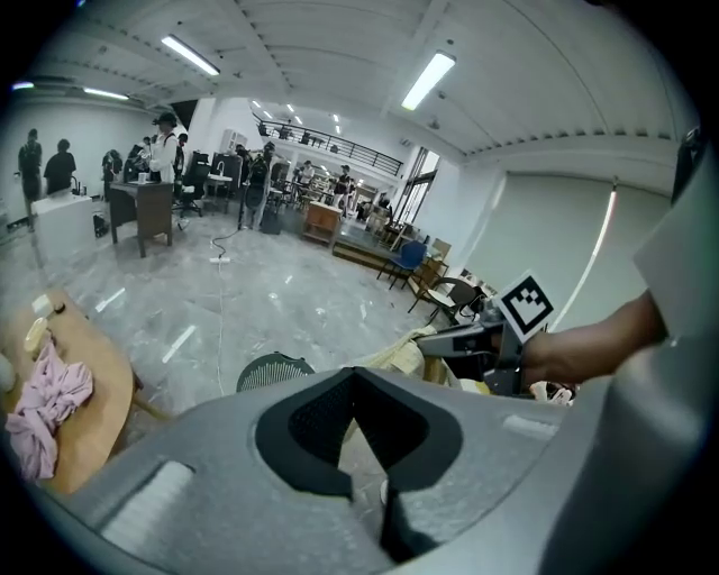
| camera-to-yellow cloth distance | 0.23 m |
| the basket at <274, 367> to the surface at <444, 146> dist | 4.20 m |
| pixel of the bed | not found |
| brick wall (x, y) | no brick wall in this image |
